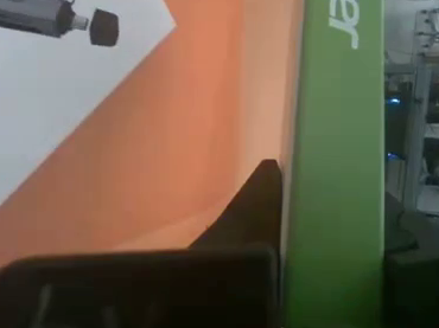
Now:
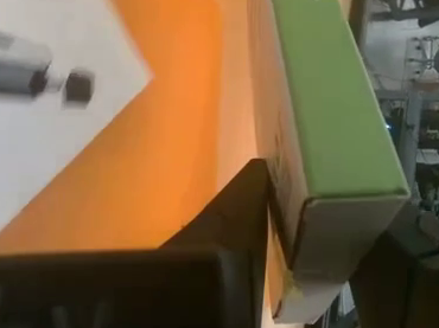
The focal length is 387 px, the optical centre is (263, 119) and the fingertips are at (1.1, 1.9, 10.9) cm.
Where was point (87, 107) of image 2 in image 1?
[111, 50]
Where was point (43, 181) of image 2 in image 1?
[70, 126]
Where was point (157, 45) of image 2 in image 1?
out of view
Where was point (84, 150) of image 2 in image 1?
[108, 100]
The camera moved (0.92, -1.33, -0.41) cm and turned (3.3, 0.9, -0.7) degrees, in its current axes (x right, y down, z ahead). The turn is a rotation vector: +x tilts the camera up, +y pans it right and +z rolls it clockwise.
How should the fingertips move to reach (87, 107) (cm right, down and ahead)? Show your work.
Match in image 1: (111, 50)
Lens distortion: small
With the camera's turn undone = (111, 50) rotated by (-3.3, -0.9, 0.7) degrees = (106, 71)
Parallax in y = 71 - 107 = -36 px
Pixels from centre = 71 - 119 = -48 px
Depth = (focal length · move down - pixels from centre · move ahead) / parallax = (387 · (-1.33) - (-48) · (-0.41)) / (-36) = (-514.71 - 19.68) / (-36) = -534.39 / (-36) = 14.8 cm
Right of the camera = (x - centre x) · depth / focal length = (87 - 263) · 14.8 / 387 = -6.7 cm
Down from the camera = (y - centre y) · depth / focal length = (107 - 119) · 14.8 / 387 = -0.5 cm
From the fingertips = (right, down, depth) - fingertips = (-6.7, -0.5, 14.8) - (1.1, 1.9, 10.9) = (-7.8, -2.4, 3.9) cm
Is that point where the fingertips would close? no
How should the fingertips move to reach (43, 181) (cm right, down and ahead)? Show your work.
Match in image 1: (70, 126)
Lens distortion: small
With the camera's turn undone = (70, 126) rotated by (-3.3, -0.9, 0.7) degrees = (62, 146)
Parallax in y = 146 - 181 = -35 px
Pixels from centre = 146 - 119 = 27 px
Depth = (focal length · move down - pixels from centre · move ahead) / parallax = (387 · (-1.33) - 27 · (-0.41)) / (-35) = (-514.71 - (-11.07)) / (-35) = -503.64 / (-35) = 14.4 cm
Right of the camera = (x - centre x) · depth / focal length = (43 - 263) · 14.4 / 387 = -8.2 cm
Down from the camera = (y - centre y) · depth / focal length = (181 - 119) · 14.4 / 387 = 2.3 cm
From the fingertips = (right, down, depth) - fingertips = (-8.2, 2.3, 14.4) - (1.1, 1.9, 10.9) = (-9.3, 0.4, 3.5) cm
Is that point where the fingertips would close? no
